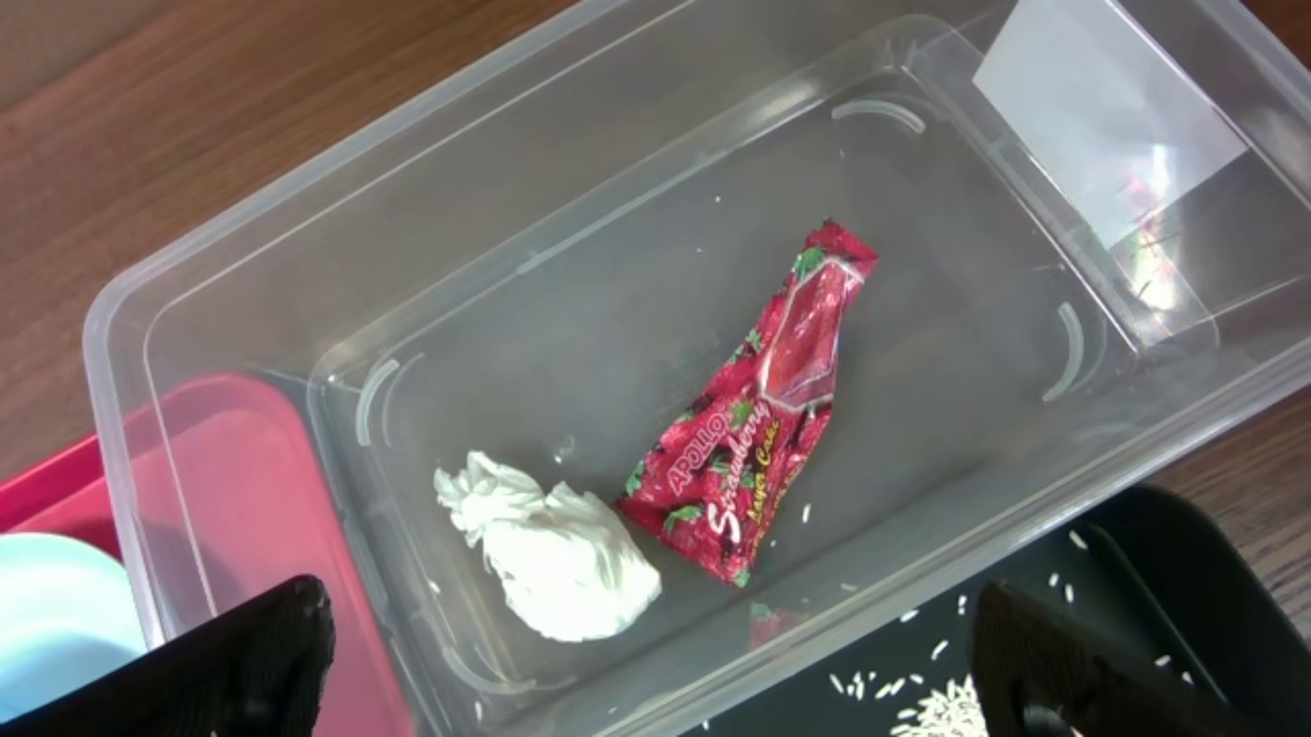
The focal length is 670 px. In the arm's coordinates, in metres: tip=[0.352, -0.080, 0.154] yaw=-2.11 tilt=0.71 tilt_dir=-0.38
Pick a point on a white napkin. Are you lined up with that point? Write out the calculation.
White napkin: at (580, 580)
Going straight down, the gripper lands at: (706, 573)
Offset right in the picture ≈ -0.038 m
Offset up in the picture ≈ -0.001 m
Picture right, in the arm's axes = (cos(yaw), sin(yaw)) = (cos(-2.11), sin(-2.11)) = (-0.513, -0.858)
Picture up, in the arm's axes = (-sin(yaw), cos(yaw)) = (0.858, -0.513)
Move = offset right · picture right + offset up · picture up = -0.038 · (-0.513, -0.858) + (-0.001) · (0.858, -0.513) = (0.019, 0.033) m
New position = tip + move = (0.352, -0.080) + (0.019, 0.033) = (0.371, -0.047) m
Distance to move = √(0.019² + 0.033²) = 0.038 m
Lined up (within 0.02 m)? 0.038 ≥ 0.02, so no
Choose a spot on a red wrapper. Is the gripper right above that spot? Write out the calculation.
Red wrapper: at (717, 471)
Going straight down, the gripper lands at: (706, 573)
Offset right in the picture ≈ 0.005 m
Offset up in the picture ≈ 0.036 m
Picture right, in the arm's axes = (cos(yaw), sin(yaw)) = (cos(-2.11), sin(-2.11)) = (-0.513, -0.858)
Picture up, in the arm's axes = (-sin(yaw), cos(yaw)) = (0.858, -0.513)
Move = offset right · picture right + offset up · picture up = 0.005 · (-0.513, -0.858) + 0.036 · (0.858, -0.513) = (0.028, -0.023) m
New position = tip + move = (0.352, -0.080) + (0.028, -0.023) = (0.380, -0.103) m
Distance to move = √(0.028² + (-0.023)²) = 0.036 m
Lined up (within 0.02 m)? 0.036 ≥ 0.02, so no
